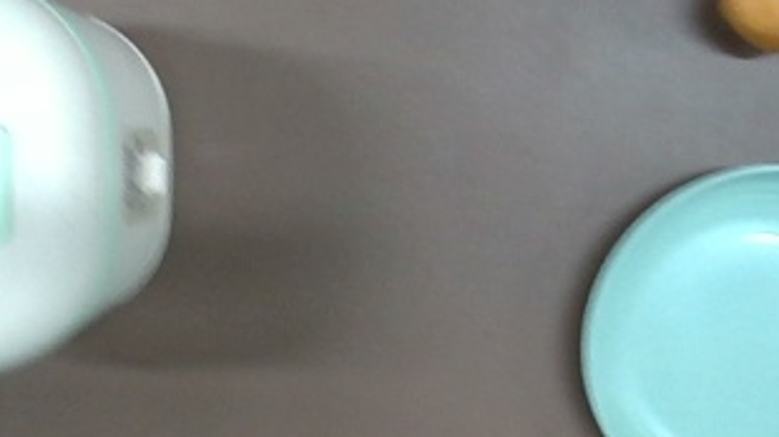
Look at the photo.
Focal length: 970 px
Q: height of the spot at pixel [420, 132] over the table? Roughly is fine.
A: approximately 0 inches
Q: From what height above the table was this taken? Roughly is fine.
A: approximately 21 inches
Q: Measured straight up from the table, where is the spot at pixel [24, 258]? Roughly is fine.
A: approximately 7 inches
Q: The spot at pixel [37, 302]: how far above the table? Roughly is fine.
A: approximately 7 inches
